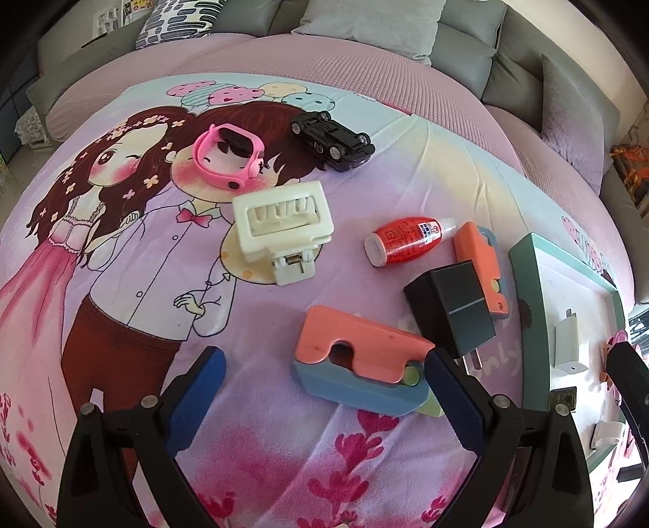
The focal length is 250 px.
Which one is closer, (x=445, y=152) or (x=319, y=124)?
(x=319, y=124)

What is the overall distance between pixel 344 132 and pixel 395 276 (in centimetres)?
11.4

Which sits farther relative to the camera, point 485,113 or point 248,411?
point 485,113

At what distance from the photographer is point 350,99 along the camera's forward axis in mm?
241

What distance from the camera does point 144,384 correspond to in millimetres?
96

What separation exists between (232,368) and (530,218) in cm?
32.1

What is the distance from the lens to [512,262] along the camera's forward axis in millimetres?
171

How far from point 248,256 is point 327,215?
46mm

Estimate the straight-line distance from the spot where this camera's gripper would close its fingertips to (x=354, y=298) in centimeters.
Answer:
3.1

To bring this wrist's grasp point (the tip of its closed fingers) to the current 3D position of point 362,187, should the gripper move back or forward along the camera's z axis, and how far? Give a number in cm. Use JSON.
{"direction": "forward", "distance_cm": 4.2}

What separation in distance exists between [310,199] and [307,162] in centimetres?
6.5

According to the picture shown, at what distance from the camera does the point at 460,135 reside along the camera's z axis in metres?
0.29

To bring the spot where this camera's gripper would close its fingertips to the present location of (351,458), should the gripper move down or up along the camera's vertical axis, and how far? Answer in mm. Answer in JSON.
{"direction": "down", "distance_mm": 54}

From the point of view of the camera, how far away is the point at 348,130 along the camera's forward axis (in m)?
0.17

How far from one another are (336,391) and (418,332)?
6.3 centimetres

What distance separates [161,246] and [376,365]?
14.0 centimetres

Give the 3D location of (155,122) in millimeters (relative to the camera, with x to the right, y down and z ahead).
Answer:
(-169, -159, 171)

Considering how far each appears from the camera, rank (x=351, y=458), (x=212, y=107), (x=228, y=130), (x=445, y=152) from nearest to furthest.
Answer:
1. (x=351, y=458)
2. (x=228, y=130)
3. (x=212, y=107)
4. (x=445, y=152)

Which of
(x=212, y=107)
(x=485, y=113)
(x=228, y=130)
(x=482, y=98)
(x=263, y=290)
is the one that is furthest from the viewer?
(x=482, y=98)

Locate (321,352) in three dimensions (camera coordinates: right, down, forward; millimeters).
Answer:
(-1, 31, 104)

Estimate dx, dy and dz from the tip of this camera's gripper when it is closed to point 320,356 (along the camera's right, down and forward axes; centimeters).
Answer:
(-0.1, -0.2, -2.7)

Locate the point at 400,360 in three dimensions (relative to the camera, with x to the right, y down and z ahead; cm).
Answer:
(3.6, 3.7, 10.7)

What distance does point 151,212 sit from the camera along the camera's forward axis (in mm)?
139

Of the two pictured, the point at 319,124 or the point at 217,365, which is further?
the point at 319,124

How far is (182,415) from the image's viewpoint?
6.6 centimetres

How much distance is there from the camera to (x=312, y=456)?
98 mm

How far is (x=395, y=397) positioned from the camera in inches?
4.01
